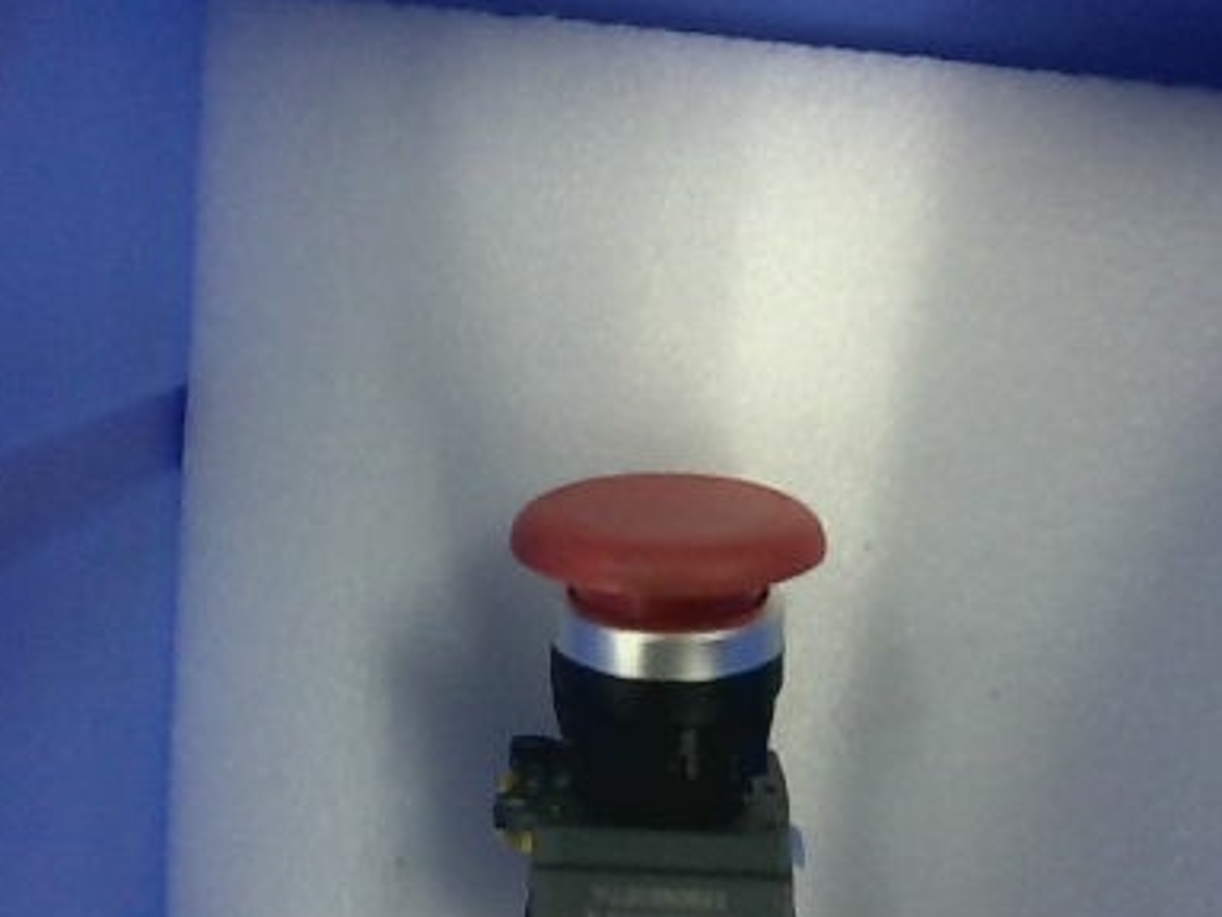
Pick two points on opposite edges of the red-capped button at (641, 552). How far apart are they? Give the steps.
True size ~ 3.9 cm
Opposite edges: (513, 552), (822, 552)
Size in the image = 822 - 513 = 309 px
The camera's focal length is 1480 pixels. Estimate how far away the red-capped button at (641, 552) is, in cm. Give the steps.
Depth = focal length * true size / size in the image = 1480 * 3.9 / 309 = 18.7 cm
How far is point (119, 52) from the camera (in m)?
0.16
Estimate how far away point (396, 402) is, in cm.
20.4
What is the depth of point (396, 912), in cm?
21.8
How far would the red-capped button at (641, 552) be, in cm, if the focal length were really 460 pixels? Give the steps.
Depth = focal length * true size / size in the image = 460 * 3.9 / 309 = 5.8 cm
